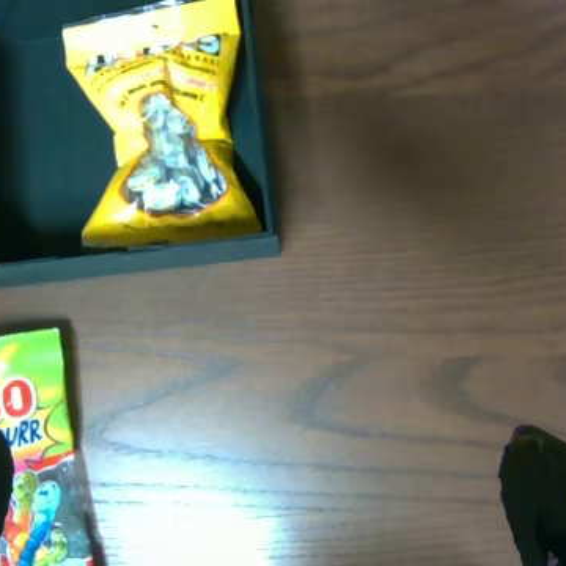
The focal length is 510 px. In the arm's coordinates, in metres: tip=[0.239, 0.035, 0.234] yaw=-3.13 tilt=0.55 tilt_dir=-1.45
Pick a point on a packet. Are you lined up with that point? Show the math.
Packet: at (153, 52)
Going straight down, the gripper lands at: (276, 379)
Offset right in the picture ≈ -0.077 m
Offset up in the picture ≈ 0.204 m
Picture right, in the arm's axes = (cos(yaw), sin(yaw)) = (cos(-3.13), sin(-3.13)) = (-1.000, -0.012)
Picture up, in the arm's axes = (-sin(yaw), cos(yaw)) = (0.012, -1.000)
Move = offset right × picture right + offset up × picture up = -0.077 × (-1.000, -0.012) + 0.204 × (0.012, -1.000) = (0.079, -0.203) m
Target = tip + move = (0.239, 0.035) + (0.079, -0.203) = (0.318, -0.168) m
Length of the move = √(0.079² + (-0.203)²) = 0.218 m
Lined up (within 0.02 m)? 0.218 ≥ 0.02, so no
